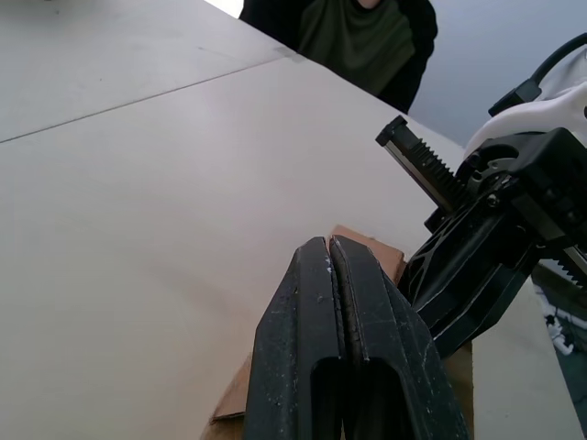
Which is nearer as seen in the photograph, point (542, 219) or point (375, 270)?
point (375, 270)

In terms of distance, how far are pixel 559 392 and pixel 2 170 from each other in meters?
0.388

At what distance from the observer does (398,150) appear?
0.155 meters

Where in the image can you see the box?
[381,252]

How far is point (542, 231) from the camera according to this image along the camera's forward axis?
119mm

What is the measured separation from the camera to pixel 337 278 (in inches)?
2.93

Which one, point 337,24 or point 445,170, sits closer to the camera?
point 445,170

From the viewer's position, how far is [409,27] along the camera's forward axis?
846mm

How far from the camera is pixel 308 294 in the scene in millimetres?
68

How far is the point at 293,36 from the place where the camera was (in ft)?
2.809

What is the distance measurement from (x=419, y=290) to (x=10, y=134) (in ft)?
0.899

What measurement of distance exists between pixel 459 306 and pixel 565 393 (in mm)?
215

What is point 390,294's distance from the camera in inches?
2.78

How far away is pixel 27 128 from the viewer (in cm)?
24.9

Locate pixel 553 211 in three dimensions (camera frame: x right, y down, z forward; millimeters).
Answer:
(83, -2, 115)

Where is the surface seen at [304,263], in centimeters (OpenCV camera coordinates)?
(0.2, 1.0, 7.8)

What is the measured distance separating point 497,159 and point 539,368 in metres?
0.205

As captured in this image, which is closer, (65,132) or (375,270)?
(375,270)
